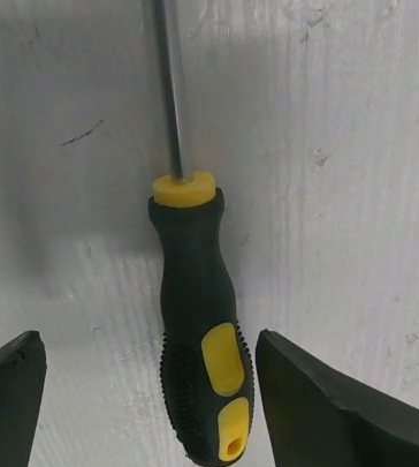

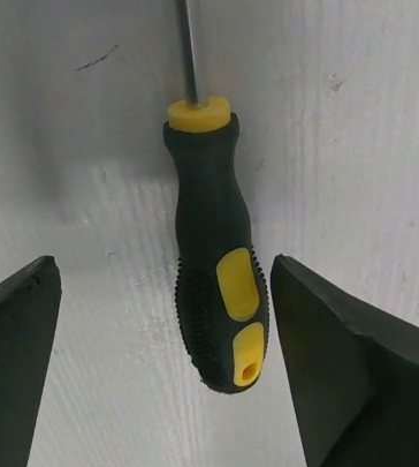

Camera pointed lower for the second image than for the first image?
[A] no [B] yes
B
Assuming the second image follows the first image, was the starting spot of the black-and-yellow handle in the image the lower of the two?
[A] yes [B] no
A
